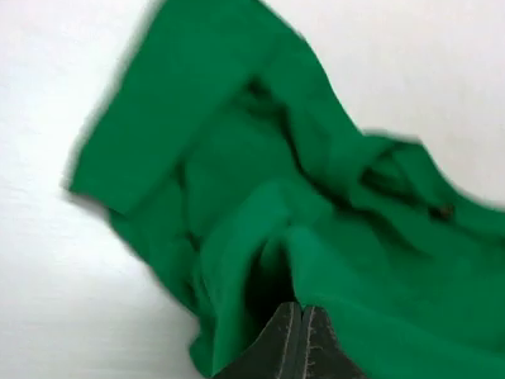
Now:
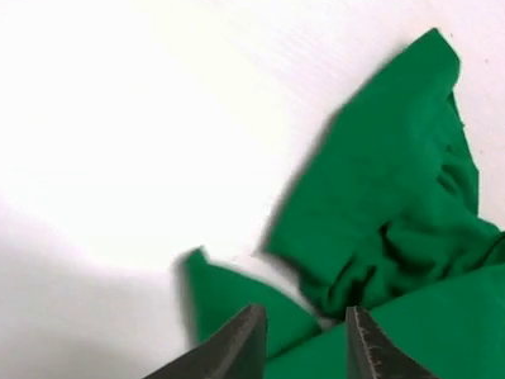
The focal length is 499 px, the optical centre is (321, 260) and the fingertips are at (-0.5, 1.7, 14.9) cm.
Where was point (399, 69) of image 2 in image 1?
[178, 2]
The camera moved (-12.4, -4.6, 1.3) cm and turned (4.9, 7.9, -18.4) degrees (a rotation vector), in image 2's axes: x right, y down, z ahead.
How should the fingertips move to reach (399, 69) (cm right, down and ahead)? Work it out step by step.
In image 1: (178, 2)
Lens distortion: small
With the camera's turn undone = (178, 2) rotated by (-4.9, -7.9, 18.4) degrees = (193, 3)
Parallax in x = 193 − 399 = -206 px
Pixels from centre = 193 − 321 = -128 px
Depth = (focal length × move right − pixels from centre × move ahead) ÷ parallax = (499 × (-12.4) − (-128) × 1.3) ÷ (-206) = (-6187.6 − (-166.4)) ÷ (-206) = -6021.2 ÷ (-206) = 29.2 cm
Right of the camera = (x − centre x) × depth ÷ focal length = (399 − 321) × 29.2 ÷ 499 = 4.6 cm
Down from the camera = (y − centre y) × depth ÷ focal length = (69 − 260) × 29.2 ÷ 499 = -11.2 cm
From the fingertips = (right, down, depth) − fingertips = (4.6, -11.2, 29.2) − (-0.5, 1.7, 14.9) = (5.1, -12.9, 14.3) cm
Between the fingers? no
